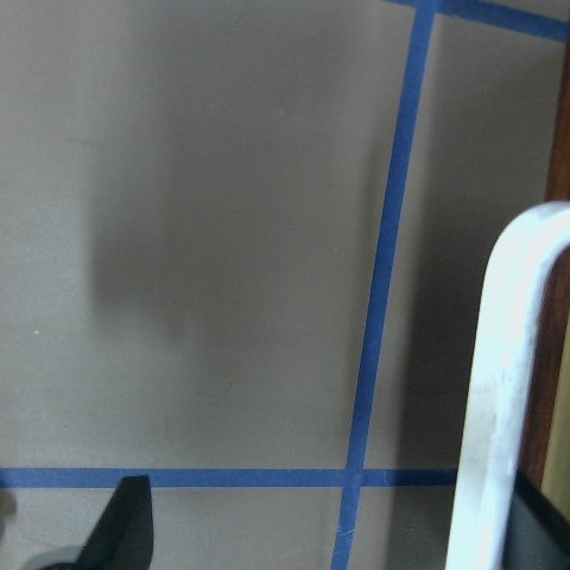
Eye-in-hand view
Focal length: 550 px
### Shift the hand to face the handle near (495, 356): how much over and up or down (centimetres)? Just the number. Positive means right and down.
(4.0, -4.4)

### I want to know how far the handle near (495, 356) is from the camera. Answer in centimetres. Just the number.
13.0

